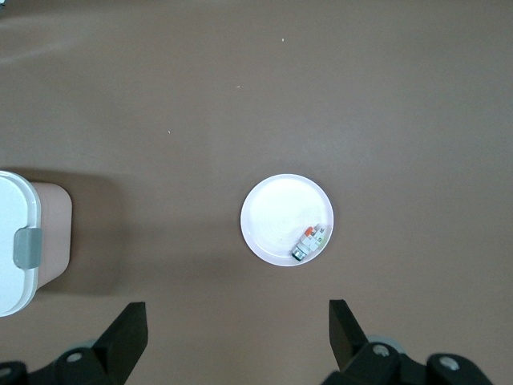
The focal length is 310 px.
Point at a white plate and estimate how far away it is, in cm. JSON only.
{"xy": [285, 204], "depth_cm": 62.5}
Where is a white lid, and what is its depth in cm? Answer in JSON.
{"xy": [20, 204], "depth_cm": 48.5}
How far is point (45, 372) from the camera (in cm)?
10.3
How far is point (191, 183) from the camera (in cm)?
63.3
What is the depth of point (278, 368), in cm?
64.6
